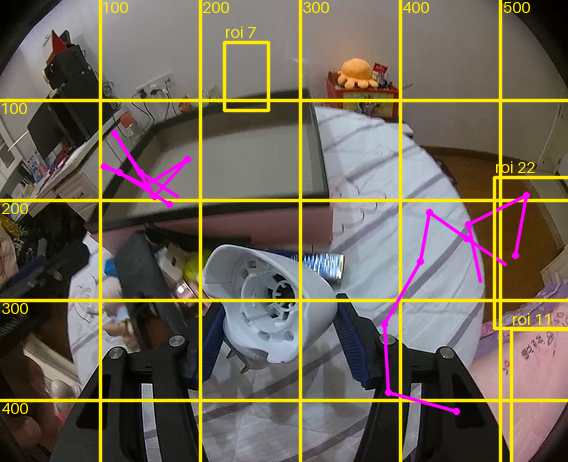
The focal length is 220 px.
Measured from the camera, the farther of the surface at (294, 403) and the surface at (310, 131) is the surface at (310, 131).
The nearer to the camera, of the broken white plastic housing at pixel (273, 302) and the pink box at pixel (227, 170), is the broken white plastic housing.
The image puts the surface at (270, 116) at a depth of 30.3 cm.
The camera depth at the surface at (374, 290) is 15.7 cm.
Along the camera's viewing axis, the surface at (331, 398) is 11.9 cm out.
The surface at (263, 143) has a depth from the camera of 28.5 cm.
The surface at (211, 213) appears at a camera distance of 16.4 cm.
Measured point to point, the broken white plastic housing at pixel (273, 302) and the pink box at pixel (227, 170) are 20.9 cm apart.
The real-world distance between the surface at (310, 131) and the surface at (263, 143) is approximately 6.9 cm.
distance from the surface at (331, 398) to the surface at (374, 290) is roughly 8.8 cm
